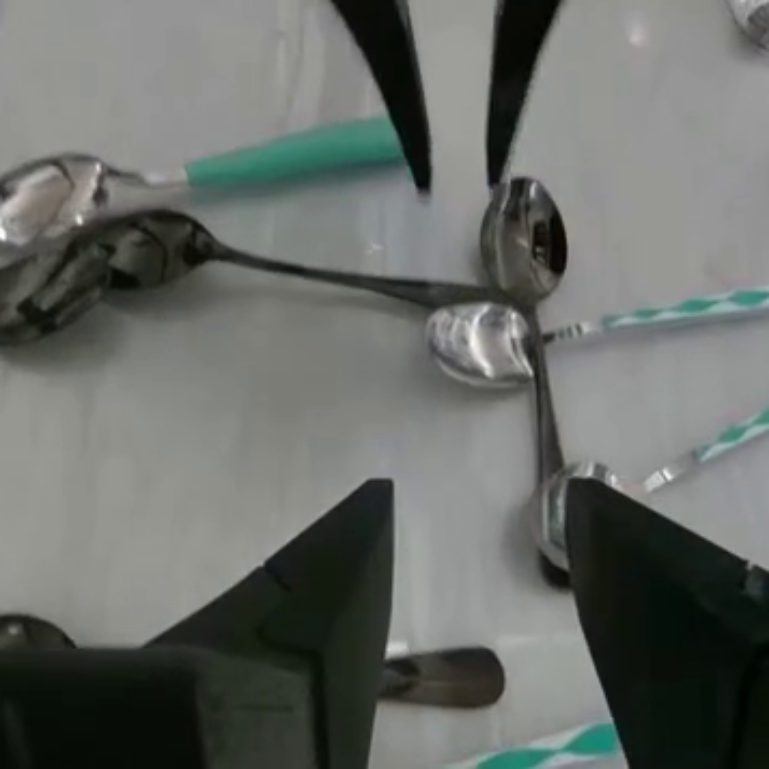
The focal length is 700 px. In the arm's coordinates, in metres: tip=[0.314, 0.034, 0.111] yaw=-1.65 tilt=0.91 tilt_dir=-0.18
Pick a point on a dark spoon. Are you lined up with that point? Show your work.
Dark spoon: at (98, 266)
Where the gripper would land if lowered vertically: (396, 650)
Error right in the image ~ -0.110 m
Error up in the image ~ 0.121 m
Image right, in the arm's axes = (cos(yaw), sin(yaw)) = (cos(-1.65), sin(-1.65)) = (-0.079, -0.997)
Image up, in the arm's axes = (-sin(yaw), cos(yaw)) = (0.997, -0.079)
Move = error right * image right + error up * image up = -0.110 * (-0.079, -0.997) + 0.121 * (0.997, -0.079) = (0.129, 0.100) m
New position = tip + move = (0.314, 0.034) + (0.129, 0.100) = (0.443, 0.134) m
Distance to move = sqrt(0.129**2 + 0.100**2) = 0.163 m
Lined up (within 0.02 m)? 0.163 >= 0.02, so no
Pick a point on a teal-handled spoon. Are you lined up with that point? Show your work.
Teal-handled spoon: at (149, 186)
Where the gripper would land if lowered vertically: (396, 650)
Error right in the image ~ -0.106 m
Error up in the image ~ 0.174 m
Image right, in the arm's axes = (cos(yaw), sin(yaw)) = (cos(-1.65), sin(-1.65)) = (-0.079, -0.997)
Image up, in the arm's axes = (-sin(yaw), cos(yaw)) = (0.997, -0.079)
Move = error right * image right + error up * image up = -0.106 * (-0.079, -0.997) + 0.174 * (0.997, -0.079) = (0.182, 0.092) m
New position = tip + move = (0.314, 0.034) + (0.182, 0.092) = (0.496, 0.126) m
Distance to move = sqrt(0.182**2 + 0.092**2) = 0.204 m
Lined up (within 0.02 m)? 0.204 >= 0.02, so no
